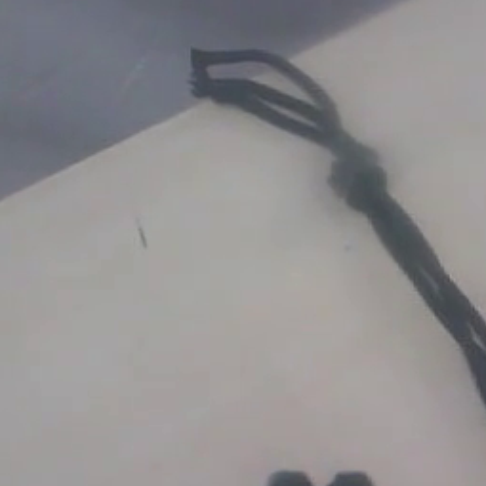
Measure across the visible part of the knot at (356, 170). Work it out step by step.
Physical size ≈ 3.1 cm
Opposite edges: (336, 191), (374, 153)
Size in pixels = √((374 − 336)² + (191 − 153)²) = 54 px
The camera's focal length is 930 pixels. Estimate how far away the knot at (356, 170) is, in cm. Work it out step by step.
Depth = focal length × physical size / size in pixels = 930 × 3.1 / 54 = 53.4 cm
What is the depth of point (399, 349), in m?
0.46
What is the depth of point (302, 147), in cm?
56.4
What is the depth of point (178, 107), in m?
0.66
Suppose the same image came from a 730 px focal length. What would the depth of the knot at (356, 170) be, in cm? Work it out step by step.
Depth = focal length × physical size / size in pixels = 730 × 3.1 / 54 = 41.9 cm
